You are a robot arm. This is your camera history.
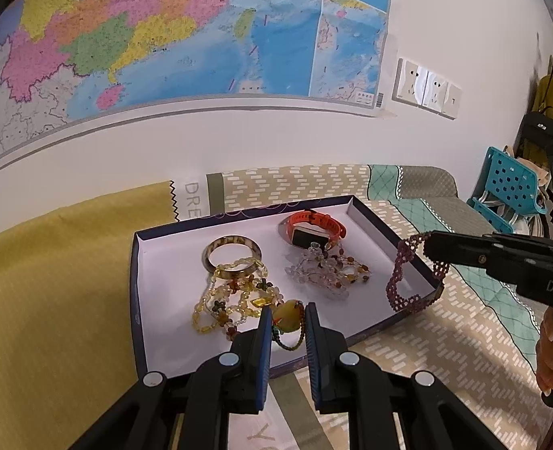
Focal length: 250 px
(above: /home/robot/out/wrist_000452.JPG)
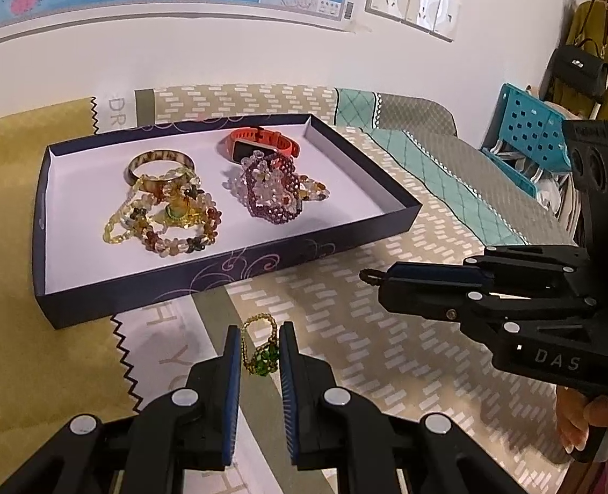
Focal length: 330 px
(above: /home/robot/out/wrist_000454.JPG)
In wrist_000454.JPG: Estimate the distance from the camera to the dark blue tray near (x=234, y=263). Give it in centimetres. 19.4
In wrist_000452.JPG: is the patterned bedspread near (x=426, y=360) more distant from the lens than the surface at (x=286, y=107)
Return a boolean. false
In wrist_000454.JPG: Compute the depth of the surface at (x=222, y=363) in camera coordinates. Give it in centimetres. 9.2
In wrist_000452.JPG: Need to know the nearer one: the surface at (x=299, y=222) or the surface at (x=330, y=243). surface at (x=330, y=243)
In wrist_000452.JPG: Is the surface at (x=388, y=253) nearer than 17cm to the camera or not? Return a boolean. false
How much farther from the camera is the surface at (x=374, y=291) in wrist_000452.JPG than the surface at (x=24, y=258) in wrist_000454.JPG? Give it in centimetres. 7.3
